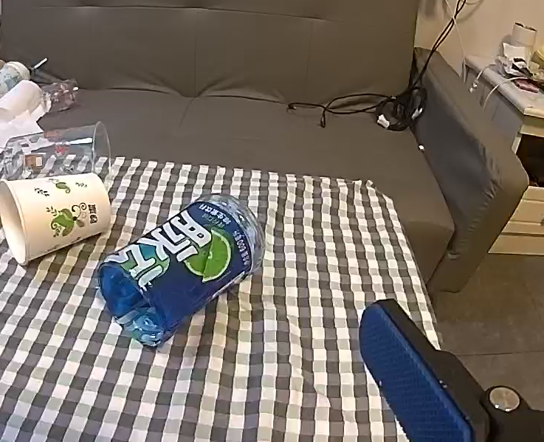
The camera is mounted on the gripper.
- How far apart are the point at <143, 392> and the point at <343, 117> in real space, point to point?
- 97 cm
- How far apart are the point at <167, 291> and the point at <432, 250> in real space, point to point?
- 73 cm
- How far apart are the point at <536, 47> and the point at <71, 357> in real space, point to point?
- 151 cm
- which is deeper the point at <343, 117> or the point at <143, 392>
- The point at <343, 117>
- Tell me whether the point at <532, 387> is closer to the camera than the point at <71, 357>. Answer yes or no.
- No
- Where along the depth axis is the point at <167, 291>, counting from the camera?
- 27 cm
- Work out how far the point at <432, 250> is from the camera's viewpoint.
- 88 cm
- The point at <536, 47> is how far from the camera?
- 122 cm
